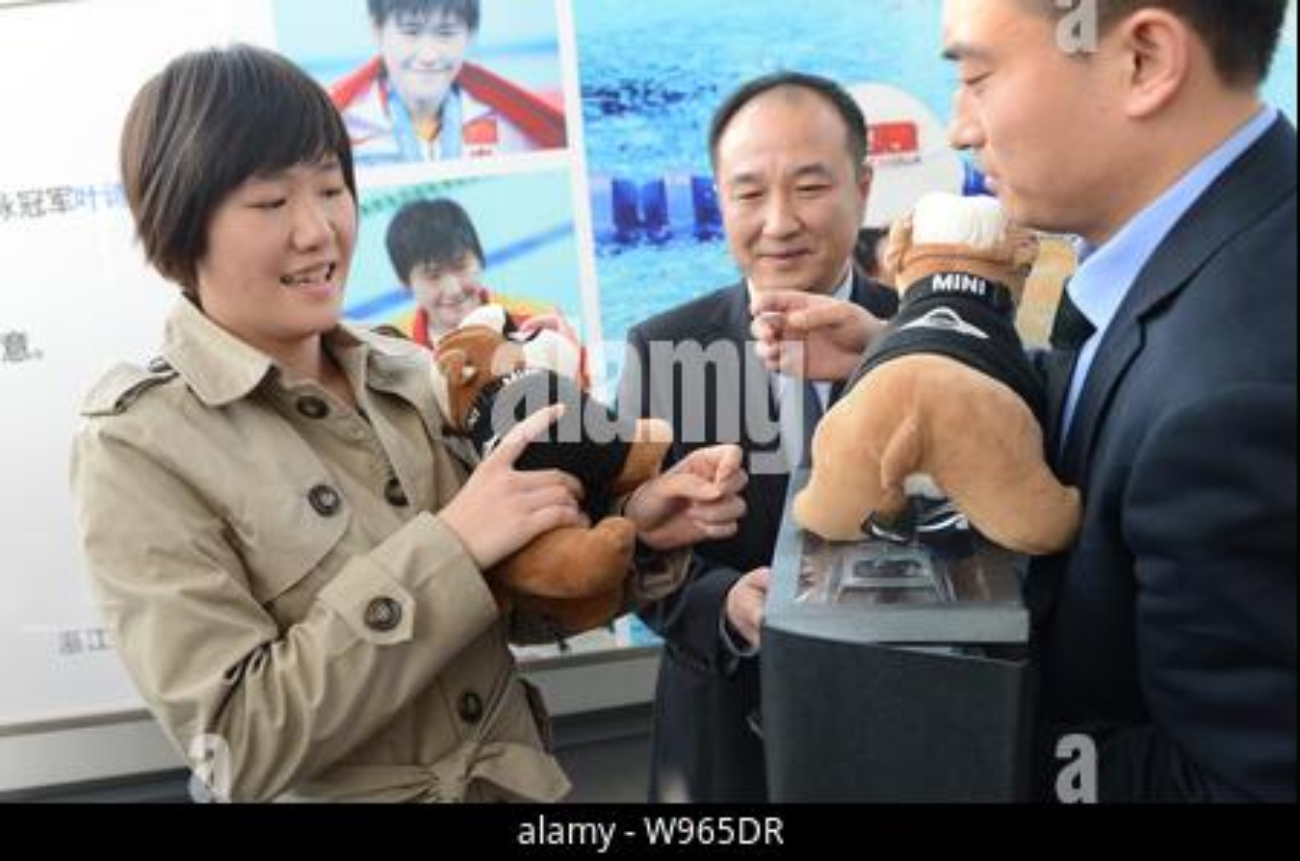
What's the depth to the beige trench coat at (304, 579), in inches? 59.6 inches
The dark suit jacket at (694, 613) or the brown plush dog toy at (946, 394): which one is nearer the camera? the brown plush dog toy
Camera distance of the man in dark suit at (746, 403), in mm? 1923 millimeters
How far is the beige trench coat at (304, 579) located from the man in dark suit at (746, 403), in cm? 59.0 centimeters
